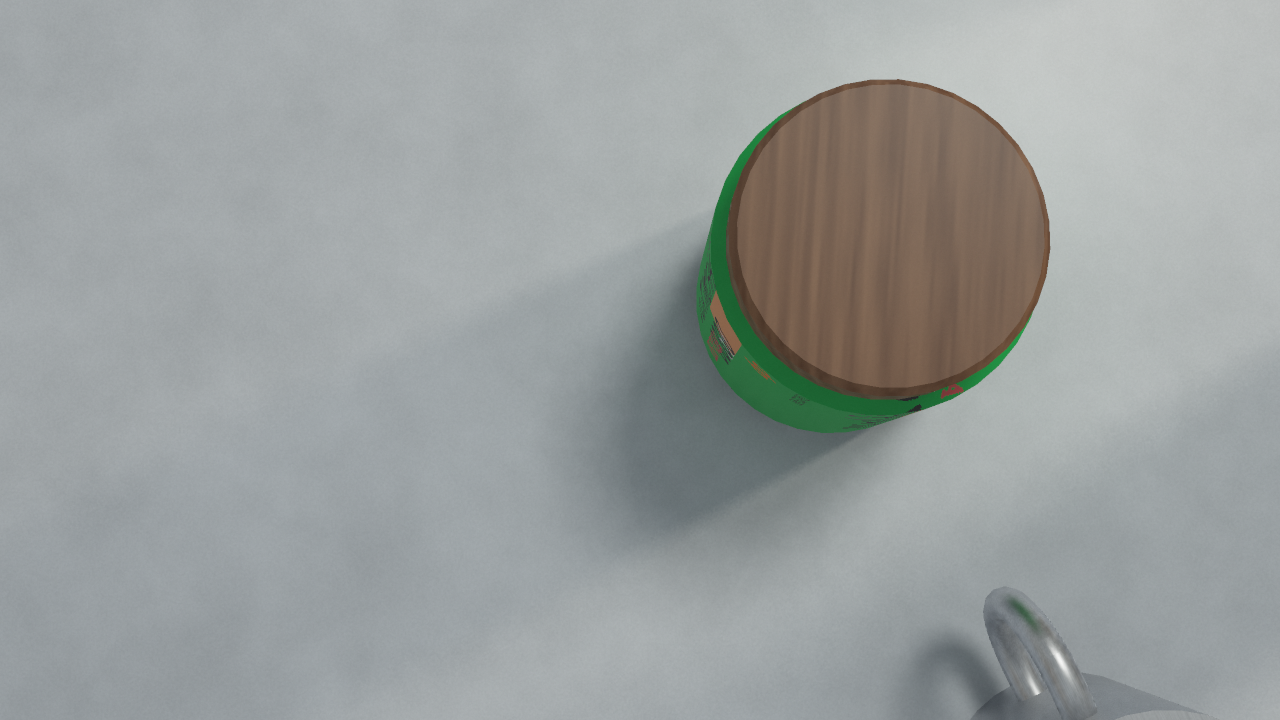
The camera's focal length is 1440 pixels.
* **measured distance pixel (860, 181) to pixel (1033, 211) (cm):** 4.4
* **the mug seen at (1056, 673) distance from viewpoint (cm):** 38.9
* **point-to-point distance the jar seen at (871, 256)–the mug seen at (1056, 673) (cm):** 12.7
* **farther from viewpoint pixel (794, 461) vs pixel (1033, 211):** pixel (794, 461)
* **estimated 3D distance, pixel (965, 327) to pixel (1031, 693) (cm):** 14.2
